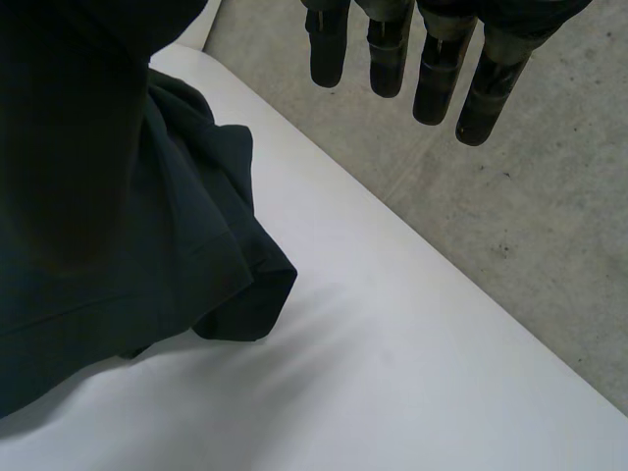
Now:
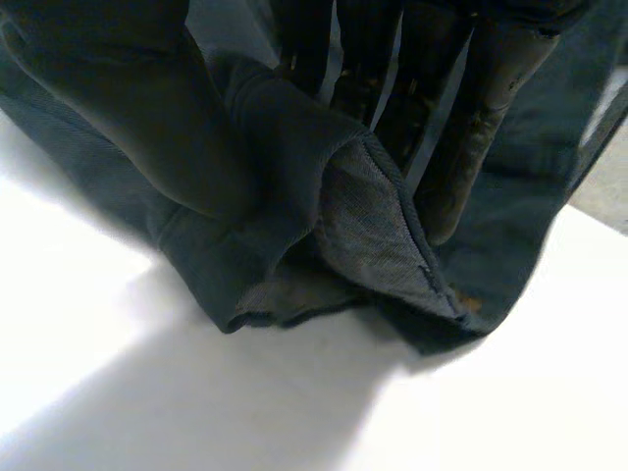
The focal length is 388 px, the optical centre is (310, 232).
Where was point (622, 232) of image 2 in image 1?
[575, 369]
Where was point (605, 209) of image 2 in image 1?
[564, 347]
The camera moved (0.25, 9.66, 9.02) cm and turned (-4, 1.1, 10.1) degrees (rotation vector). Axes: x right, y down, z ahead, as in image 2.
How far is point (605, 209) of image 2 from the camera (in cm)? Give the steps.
In image 1: (564, 347)
Lens distortion: small
Corrected for the turn = (564, 347) rotated by (4, -1.1, -10.1) degrees = (563, 273)
Parallax in y = 273 - 209 = 64 px
Pixels from centre = 273 - 232 = 41 px
Depth = (focal length * move down - pixels from centre * move ahead) / parallax = (388 * 9.66 - 41 * 9.02) / 64 = (3748.08 - 369.82) / 64 = 3378.26 / 64 = 52.8 cm
